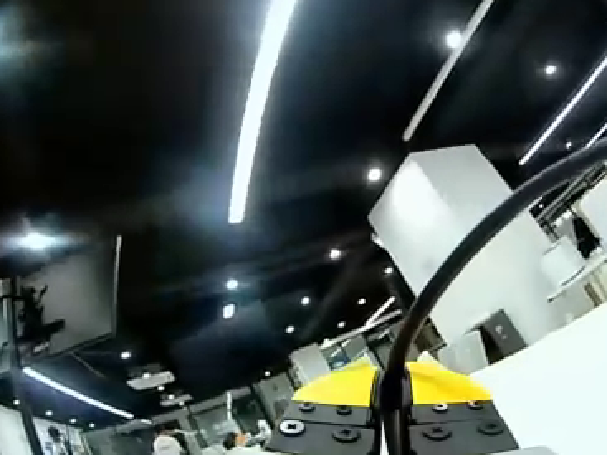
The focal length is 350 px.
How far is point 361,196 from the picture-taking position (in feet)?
13.296

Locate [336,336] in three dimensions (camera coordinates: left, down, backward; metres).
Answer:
(-0.486, 1.806, -5.595)

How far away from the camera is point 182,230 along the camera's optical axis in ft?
11.224

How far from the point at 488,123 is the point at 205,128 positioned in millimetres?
3367

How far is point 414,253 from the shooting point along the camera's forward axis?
3388 mm

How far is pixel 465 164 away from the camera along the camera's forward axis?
332.8 centimetres

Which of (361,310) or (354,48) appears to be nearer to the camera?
(354,48)

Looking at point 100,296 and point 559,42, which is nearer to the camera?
point 100,296

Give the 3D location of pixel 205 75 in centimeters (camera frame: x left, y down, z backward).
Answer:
(72.3, -101.2, -220.4)

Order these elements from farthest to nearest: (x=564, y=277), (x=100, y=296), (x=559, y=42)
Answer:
1. (x=559, y=42)
2. (x=564, y=277)
3. (x=100, y=296)

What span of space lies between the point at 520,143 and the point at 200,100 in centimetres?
452.6

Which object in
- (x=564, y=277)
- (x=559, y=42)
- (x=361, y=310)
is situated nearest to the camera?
(x=564, y=277)

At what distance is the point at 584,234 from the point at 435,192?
1.528 metres

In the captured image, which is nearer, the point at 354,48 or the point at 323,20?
the point at 323,20

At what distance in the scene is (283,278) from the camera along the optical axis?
4806 mm

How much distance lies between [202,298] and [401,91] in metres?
3.659

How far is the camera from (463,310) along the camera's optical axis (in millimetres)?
2911

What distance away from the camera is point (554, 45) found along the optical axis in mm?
2882

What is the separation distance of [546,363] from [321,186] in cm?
311.7

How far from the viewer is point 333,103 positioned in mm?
2843

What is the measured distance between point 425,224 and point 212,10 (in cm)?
256.2

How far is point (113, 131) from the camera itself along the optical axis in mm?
2269

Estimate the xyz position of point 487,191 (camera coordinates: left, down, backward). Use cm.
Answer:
(-183.6, -35.3, -316.6)
